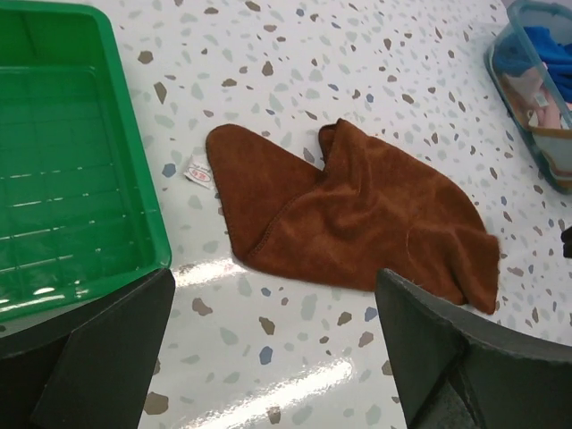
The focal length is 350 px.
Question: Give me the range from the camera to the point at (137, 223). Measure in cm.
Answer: 29.7 cm.

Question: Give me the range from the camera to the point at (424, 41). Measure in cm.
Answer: 58.1 cm.

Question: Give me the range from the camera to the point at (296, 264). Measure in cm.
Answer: 34.3 cm.

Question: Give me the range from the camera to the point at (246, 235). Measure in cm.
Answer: 34.0 cm.

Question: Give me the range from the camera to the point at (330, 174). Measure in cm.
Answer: 37.9 cm.

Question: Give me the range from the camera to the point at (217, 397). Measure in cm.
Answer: 28.5 cm.

